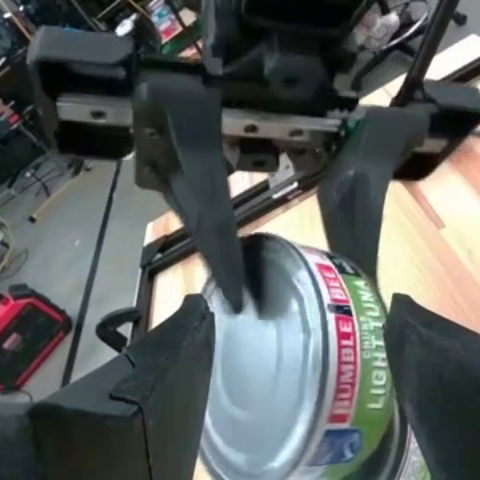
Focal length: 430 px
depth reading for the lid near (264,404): 6 in.
